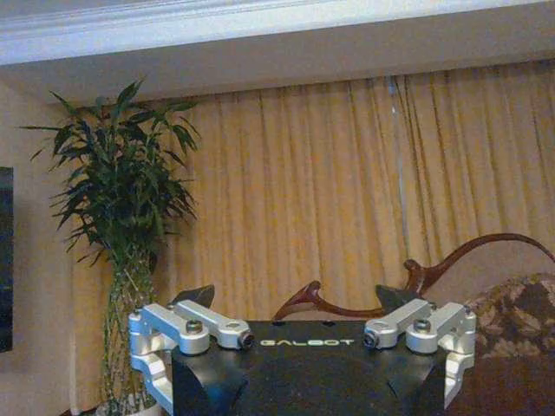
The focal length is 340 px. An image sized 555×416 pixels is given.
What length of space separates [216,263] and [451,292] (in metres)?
1.538

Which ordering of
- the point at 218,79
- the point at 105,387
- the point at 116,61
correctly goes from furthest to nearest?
the point at 218,79
the point at 116,61
the point at 105,387

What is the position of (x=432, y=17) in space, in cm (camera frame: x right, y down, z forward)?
(82.1, -103.9, 180.1)

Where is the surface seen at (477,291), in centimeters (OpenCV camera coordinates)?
(101.7, 40.4, 172.8)

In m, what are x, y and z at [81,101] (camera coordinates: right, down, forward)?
(-1.426, -0.802, 2.450)

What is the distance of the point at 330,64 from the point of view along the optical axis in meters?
2.235

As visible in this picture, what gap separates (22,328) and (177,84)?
1.851 metres

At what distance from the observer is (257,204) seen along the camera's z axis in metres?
2.518

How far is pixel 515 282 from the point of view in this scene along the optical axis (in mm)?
1619

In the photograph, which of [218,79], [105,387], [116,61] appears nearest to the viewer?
[105,387]

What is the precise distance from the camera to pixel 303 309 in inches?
74.85

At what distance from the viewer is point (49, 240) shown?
7.805ft

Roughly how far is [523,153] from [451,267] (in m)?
1.228

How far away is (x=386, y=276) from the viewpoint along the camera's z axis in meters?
2.374

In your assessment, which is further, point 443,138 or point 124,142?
point 443,138

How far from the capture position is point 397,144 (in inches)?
98.49

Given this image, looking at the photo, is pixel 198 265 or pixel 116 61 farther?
pixel 198 265

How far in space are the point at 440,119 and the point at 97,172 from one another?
7.632 ft

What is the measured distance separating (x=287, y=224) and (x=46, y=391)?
195.4 cm

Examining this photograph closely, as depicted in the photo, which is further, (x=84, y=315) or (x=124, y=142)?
(x=84, y=315)

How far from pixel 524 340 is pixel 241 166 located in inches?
76.91

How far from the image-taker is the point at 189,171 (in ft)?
8.418

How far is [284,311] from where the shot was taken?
190.7 centimetres
